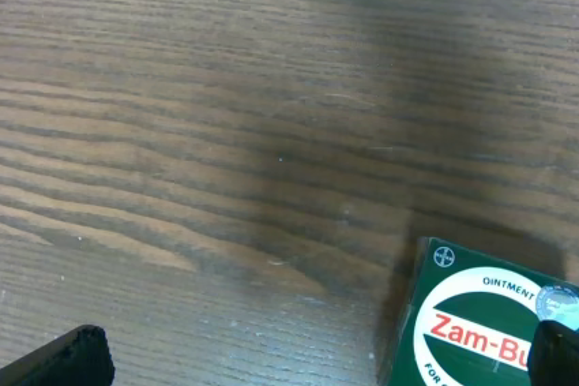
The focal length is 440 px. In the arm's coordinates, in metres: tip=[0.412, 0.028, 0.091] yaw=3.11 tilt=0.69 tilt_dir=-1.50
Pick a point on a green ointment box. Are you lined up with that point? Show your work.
Green ointment box: pixel (482, 341)
Spot straight below the gripper: (324, 321)
Gap right in the image ≈ 0.059 m
Gap up in the image ≈ -0.005 m
Image right, in the arm's axes = (cos(yaw), sin(yaw)) = (cos(3.11), sin(3.11)) = (-1.000, 0.032)
Image up, in the arm's axes = (-sin(yaw), cos(yaw)) = (-0.032, -1.000)
Move = gap right × image right + gap up × image up = 0.059 × (-1.000, 0.032) + (-0.005) × (-0.032, -1.000) = (-0.059, 0.007) m
New position = tip + move = (0.412, 0.028) + (-0.059, 0.007) = (0.353, 0.035) m
Length of the move = √((-0.059)² + 0.007²) = 0.059 m
Lined up (within 0.02 m)? 0.059 ≥ 0.02, so no
